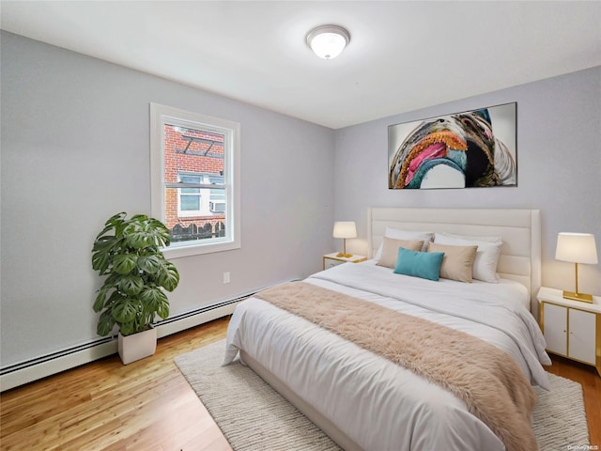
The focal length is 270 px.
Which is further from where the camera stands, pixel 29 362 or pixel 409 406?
pixel 29 362

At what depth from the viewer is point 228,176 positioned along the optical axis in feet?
10.7

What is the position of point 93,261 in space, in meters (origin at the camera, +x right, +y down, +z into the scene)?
(-1.67, 0.29, 2.19)

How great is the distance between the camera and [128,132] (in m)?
2.47

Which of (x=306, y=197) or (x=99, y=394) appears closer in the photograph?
(x=99, y=394)

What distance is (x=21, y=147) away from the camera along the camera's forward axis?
198cm

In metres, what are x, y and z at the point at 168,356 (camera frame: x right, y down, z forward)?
(-1.18, 1.17, 2.42)

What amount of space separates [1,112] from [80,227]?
0.93m

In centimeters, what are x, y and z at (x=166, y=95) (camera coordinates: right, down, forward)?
(-133, -130, 270)

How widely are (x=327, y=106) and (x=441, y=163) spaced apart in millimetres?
1573

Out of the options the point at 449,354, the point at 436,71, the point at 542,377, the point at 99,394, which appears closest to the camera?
the point at 449,354

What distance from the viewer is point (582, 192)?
247cm

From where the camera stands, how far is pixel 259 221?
3.55m

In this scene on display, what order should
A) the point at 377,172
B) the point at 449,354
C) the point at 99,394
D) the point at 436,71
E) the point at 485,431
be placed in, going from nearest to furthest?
the point at 485,431 < the point at 449,354 < the point at 99,394 < the point at 436,71 < the point at 377,172

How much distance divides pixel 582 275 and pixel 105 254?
419 cm

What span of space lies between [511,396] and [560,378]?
144 cm

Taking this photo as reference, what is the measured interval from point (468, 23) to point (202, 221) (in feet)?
9.60

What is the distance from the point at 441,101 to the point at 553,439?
317 centimetres

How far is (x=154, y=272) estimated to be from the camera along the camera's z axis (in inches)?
88.4

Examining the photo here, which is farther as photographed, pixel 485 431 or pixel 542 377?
pixel 542 377

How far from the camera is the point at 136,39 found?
6.70 feet

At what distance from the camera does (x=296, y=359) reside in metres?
1.64

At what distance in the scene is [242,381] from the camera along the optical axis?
205cm
